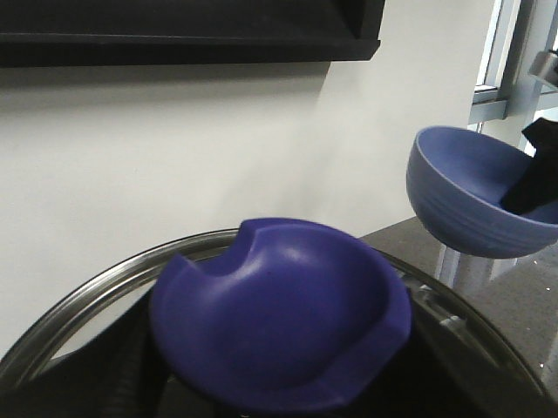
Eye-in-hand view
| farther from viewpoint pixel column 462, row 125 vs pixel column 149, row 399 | pixel column 462, row 125 |
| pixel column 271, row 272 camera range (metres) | 0.109 |
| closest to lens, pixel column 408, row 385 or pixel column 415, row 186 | pixel column 408, row 385 |
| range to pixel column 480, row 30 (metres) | 0.748 |
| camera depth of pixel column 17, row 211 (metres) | 0.388 |
